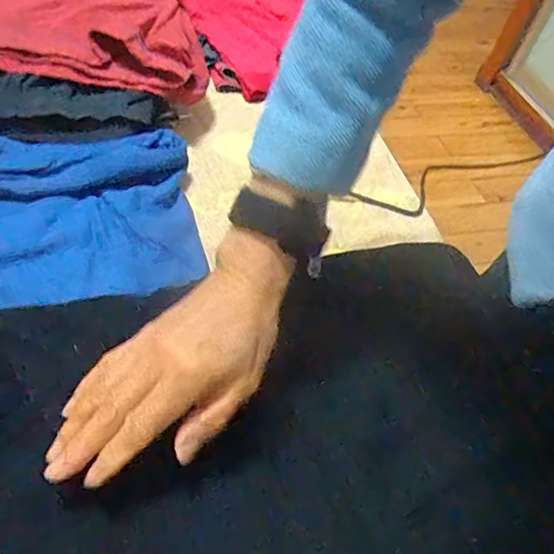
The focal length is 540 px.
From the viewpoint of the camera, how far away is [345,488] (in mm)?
489

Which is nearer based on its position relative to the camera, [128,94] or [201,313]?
[201,313]

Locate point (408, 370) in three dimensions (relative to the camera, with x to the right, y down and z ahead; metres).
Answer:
(0.121, 0.085, 0.528)

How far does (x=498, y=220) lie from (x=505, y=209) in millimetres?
37

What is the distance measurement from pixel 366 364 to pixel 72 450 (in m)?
0.298

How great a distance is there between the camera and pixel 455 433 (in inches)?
19.65

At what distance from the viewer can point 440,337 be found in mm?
532

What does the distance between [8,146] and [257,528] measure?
0.388 metres

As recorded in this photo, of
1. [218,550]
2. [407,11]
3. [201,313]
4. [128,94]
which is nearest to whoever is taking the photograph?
[407,11]

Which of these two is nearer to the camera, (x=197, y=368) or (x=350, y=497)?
(x=197, y=368)

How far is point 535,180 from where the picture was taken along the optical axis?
51.5cm

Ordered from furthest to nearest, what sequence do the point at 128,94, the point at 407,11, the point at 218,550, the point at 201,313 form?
the point at 128,94
the point at 218,550
the point at 201,313
the point at 407,11

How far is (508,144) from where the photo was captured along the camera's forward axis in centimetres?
158.0

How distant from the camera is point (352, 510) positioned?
1.575ft

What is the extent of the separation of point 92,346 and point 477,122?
155.1 centimetres

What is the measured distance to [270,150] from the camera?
32.8 centimetres

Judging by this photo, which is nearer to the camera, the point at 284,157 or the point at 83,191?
the point at 284,157

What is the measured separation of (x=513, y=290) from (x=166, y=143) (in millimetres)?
348

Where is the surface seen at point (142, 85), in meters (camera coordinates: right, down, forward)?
(-0.133, -0.189, 0.515)

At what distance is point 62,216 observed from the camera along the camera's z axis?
1.490ft

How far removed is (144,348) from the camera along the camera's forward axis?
32.6 centimetres

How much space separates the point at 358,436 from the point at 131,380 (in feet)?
0.858

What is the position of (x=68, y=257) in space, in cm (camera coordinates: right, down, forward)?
(-17.2, -1.6, 44.1)
